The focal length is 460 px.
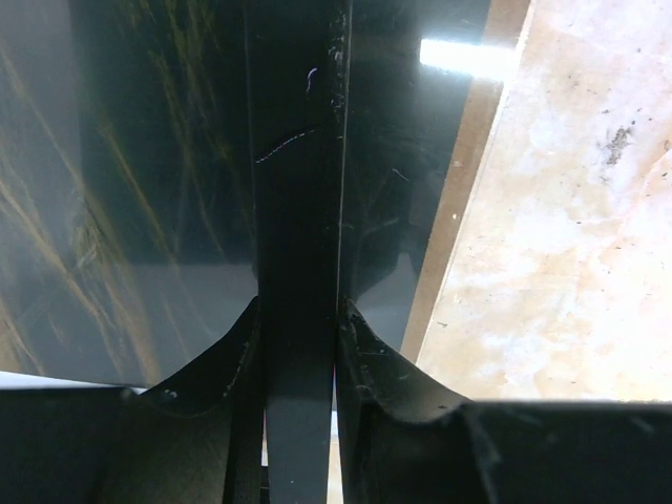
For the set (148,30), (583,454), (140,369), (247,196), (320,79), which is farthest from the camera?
(140,369)

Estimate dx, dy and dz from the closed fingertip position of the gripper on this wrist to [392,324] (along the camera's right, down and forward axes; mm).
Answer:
(30, 6, 12)

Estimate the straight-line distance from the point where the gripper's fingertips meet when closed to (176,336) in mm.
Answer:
49

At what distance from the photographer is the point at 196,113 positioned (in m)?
0.12

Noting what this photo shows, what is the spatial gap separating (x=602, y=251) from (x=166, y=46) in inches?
5.57

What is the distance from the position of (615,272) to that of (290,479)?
0.12 meters

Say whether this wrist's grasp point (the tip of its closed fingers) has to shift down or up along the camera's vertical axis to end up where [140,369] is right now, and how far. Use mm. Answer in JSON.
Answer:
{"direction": "down", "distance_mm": 25}

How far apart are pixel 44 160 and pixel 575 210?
0.523ft

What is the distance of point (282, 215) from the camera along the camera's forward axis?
102 mm

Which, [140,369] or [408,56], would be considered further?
[140,369]

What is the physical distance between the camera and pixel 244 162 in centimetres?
12.9

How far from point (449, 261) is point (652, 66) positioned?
7.3 centimetres

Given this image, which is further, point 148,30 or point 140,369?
point 140,369

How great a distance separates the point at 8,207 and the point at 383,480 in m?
0.14

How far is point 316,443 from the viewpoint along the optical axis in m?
0.14

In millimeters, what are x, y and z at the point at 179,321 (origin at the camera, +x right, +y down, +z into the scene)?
(-56, 25, 156)

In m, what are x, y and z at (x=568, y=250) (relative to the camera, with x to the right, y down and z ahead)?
(0.073, 0.000, 0.147)

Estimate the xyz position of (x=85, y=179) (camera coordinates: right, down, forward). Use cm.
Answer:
(-7.6, -2.2, 13.1)

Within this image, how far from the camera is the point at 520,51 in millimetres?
119

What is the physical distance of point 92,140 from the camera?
0.412 ft

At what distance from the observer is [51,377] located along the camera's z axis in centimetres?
16.8

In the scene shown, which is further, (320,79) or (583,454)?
(320,79)

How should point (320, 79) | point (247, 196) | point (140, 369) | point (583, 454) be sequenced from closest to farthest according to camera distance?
point (583, 454)
point (320, 79)
point (247, 196)
point (140, 369)

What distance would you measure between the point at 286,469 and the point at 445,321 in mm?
73

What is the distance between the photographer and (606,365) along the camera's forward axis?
0.559 ft

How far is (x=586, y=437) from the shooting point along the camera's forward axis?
0.03 meters

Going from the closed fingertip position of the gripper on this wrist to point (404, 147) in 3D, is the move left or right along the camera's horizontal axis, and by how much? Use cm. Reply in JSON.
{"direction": "right", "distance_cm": 3.0}
